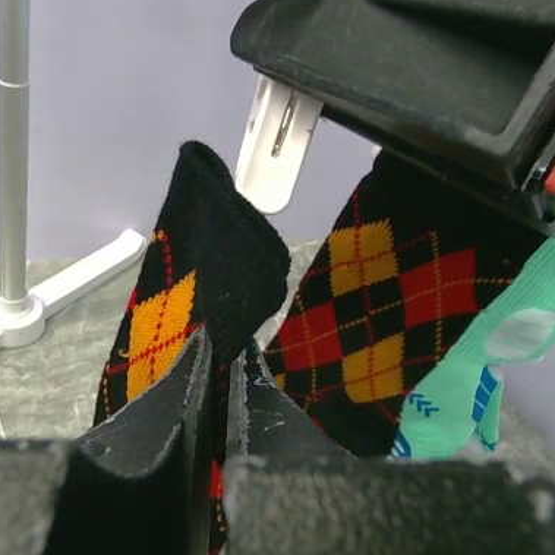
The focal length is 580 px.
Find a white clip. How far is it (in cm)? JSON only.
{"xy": [284, 113], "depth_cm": 14.0}
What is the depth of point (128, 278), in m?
0.67
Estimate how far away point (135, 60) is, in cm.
57.4
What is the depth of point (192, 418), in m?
0.09
